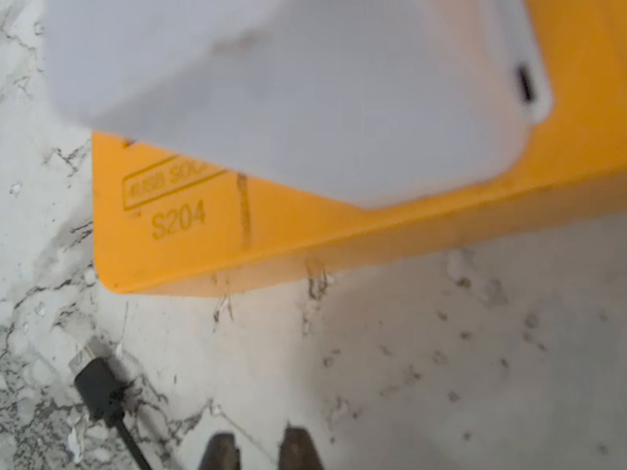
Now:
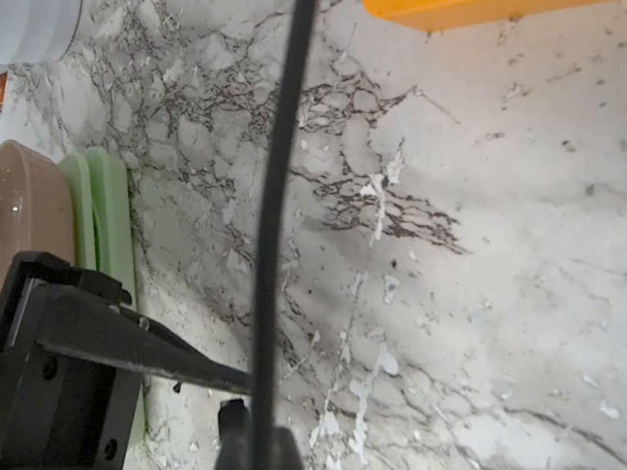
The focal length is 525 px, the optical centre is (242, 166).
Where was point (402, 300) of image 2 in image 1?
out of view
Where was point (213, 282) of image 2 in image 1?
out of view
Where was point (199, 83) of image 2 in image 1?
out of view
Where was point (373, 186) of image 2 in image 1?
out of view
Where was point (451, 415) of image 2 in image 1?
out of view
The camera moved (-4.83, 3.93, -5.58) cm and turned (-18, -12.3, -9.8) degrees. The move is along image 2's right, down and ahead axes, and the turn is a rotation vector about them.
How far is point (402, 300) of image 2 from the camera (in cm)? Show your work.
In image 1: out of view, so can't triangulate
Depth by eye ≈ 19.2 cm
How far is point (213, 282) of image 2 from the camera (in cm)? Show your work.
In image 1: out of view, so can't triangulate
Depth by eye ≈ 27.8 cm
